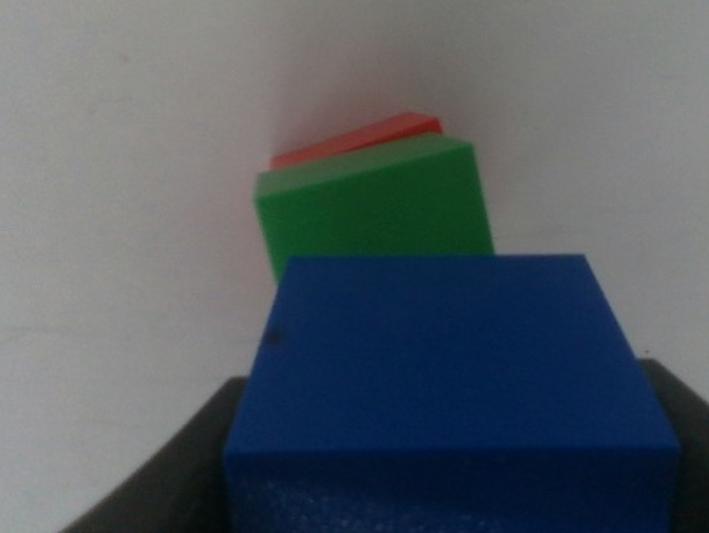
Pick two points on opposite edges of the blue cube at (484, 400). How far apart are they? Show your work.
True span ≈ 5.4 cm
Opposite edges: (242, 400), (657, 400)
Span in pixels = 657 − 242 = 415 px
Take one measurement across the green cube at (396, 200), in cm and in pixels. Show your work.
True span ≈ 5.0 cm
Opposite edges: (259, 217), (480, 191)
Span in pixels = √((480 − 259)² + (217 − 191)²) = 223 px
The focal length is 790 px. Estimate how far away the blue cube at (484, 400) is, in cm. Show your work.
Depth = focal length × true span / span in pixels = 790 × 5.4 / 415 = 10.3 cm
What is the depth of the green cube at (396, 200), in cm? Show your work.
Depth = focal length × true span / span in pixels = 790 × 5.0 / 223 = 17.7 cm
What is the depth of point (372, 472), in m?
0.095
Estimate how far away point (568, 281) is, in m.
0.145
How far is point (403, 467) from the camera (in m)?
0.095
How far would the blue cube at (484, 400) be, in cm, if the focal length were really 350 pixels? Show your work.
Depth = focal length × true span / span in pixels = 350 × 5.4 / 415 = 4.6 cm
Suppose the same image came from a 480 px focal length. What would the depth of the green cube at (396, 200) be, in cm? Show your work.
Depth = focal length × true span / span in pixels = 480 × 5.0 / 223 = 10.8 cm
